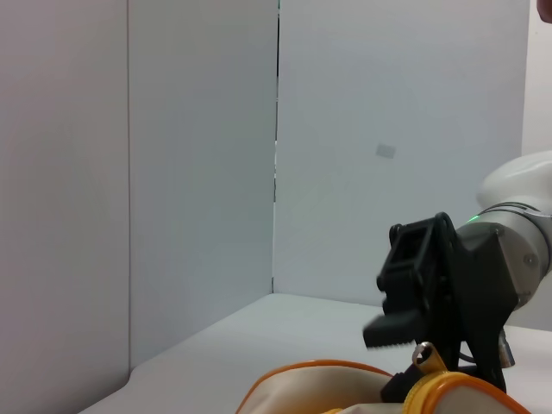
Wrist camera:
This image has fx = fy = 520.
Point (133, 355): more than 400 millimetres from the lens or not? yes
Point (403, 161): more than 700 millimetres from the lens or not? yes
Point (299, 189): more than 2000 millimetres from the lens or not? no
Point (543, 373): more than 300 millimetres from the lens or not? yes
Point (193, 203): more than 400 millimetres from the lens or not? yes
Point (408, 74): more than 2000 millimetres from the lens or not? no
